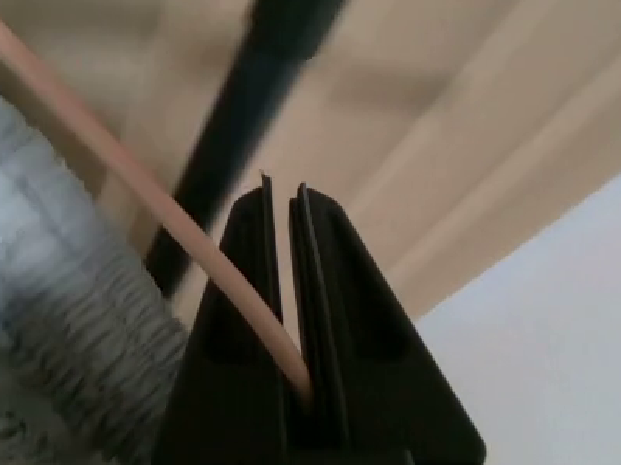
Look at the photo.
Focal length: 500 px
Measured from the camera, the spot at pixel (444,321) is 106.0 cm away.
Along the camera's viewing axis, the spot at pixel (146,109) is 45.5 cm out.
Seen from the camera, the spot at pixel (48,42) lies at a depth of 36.0 cm.
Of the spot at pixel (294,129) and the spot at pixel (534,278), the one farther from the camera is the spot at pixel (534,278).
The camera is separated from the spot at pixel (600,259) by 84.5 cm.
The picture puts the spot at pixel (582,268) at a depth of 86.5 cm.
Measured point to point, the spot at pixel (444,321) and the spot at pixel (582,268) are 28.3 cm apart.
